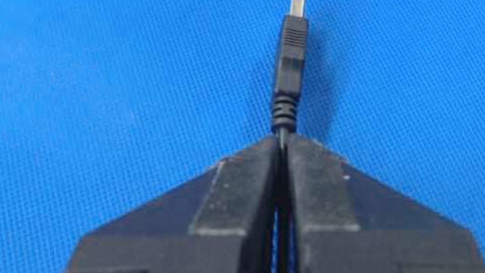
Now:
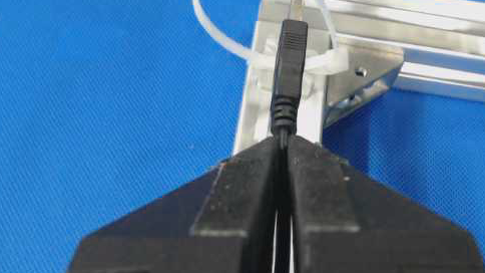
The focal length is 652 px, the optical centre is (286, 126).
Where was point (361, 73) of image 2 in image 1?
out of view
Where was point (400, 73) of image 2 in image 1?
out of view
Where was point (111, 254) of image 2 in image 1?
on the gripper
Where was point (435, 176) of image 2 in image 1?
out of view
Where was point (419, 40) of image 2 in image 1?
out of view
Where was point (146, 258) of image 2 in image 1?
on the gripper
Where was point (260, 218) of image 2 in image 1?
on the gripper
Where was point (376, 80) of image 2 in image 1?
out of view
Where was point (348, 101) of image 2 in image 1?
out of view
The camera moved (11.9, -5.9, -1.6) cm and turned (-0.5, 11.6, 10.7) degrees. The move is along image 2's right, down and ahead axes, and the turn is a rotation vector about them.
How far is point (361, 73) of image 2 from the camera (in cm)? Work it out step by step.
Same point in image 1: out of view, so can't triangulate
Estimated depth ≈ 24.3 cm
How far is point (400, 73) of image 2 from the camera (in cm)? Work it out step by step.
Same point in image 1: out of view, so can't triangulate
Estimated depth ≈ 25.4 cm
